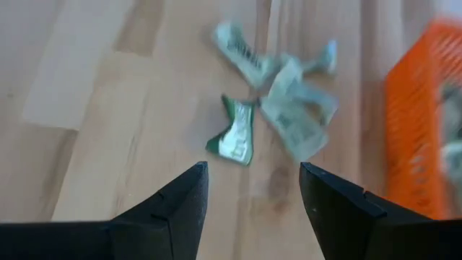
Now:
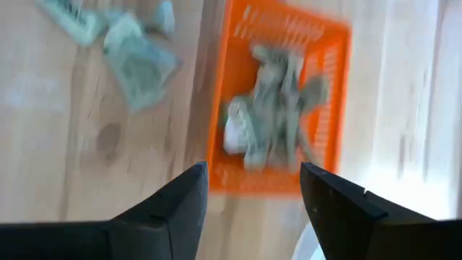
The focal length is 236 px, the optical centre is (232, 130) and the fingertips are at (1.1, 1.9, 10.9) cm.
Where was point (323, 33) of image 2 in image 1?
out of view
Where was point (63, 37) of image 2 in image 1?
[239, 80]
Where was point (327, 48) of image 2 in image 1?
out of view
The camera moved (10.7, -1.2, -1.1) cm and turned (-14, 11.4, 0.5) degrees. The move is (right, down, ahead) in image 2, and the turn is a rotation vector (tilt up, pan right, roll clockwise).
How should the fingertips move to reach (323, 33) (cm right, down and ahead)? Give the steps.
Match in image 1: out of view, so can't triangulate
Depth ≈ 22.0 cm
Right of the camera ≈ 8.5 cm
Down from the camera ≈ -9.2 cm
Offset = (right, down, depth) - fingertips = (8.5, -9.2, 22.0) - (1.1, 1.9, 10.9) = (7.4, -11.1, 11.1) cm
If I closed now, would that point be between the fingertips? no
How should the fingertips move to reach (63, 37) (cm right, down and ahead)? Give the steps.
Match in image 1: (239, 80)
Lens distortion: small
Corrected for the turn = (239, 80) rotated by (14, -11.4, -0.5) degrees = (189, 14)
Disparity in x = 189 - 63 = 126 px
Pixels from centre = 189 - 232 = -43 px
Depth = (focal length * move right - pixels from centre * move ahead) / disparity = (236 * 10.7 - (-43) * (-1.1)) / 126 = (2525.2 - 47.3) / 126 = 2477.9 / 126 = 19.7 cm
Right of the camera ≈ -14.3 cm
Down from the camera ≈ -8.0 cm
Offset = (right, down, depth) - fingertips = (-14.3, -8.0, 19.7) - (1.1, 1.9, 10.9) = (-15.4, -9.9, 8.8) cm
If I closed now, would that point be between the fingertips? no
